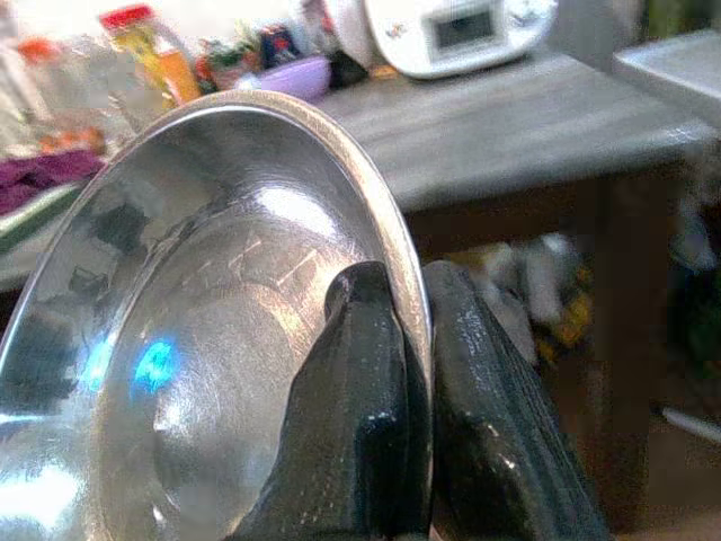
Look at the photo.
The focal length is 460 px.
**Question:** Is the distance from the camera to the spot at pixel (170, 355) smaller than the distance from the camera to the spot at pixel (380, 337)?
**Answer:** No.

**Question:** Measure the straight-line distance from the spot at pixel (210, 71) to the steel plate @ (215, 339). (Unit: centimeters) Digits only.
**Answer:** 88.0

**Question:** How far away from the viewer does the spot at pixel (256, 77) sit in centimeters? Digits only.
**Answer:** 92.1

**Question:** How far from the spot at pixel (380, 337) is the spot at pixel (256, 77) in centimeters? Digits only.
**Answer:** 96.2

**Question:** distance from camera to the steel plate @ (215, 339) in centimeters? Digits only.
**Answer:** 14.9

**Question:** Can you estimate how far the spot at pixel (169, 103) is from the spot at pixel (64, 126) in centimeters? Digits only.
**Answer:** 30.8

**Question:** I want to know how far the spot at pixel (64, 126) is from the camera. (Unit: centimeters) Digits only.
**Answer:** 108.5

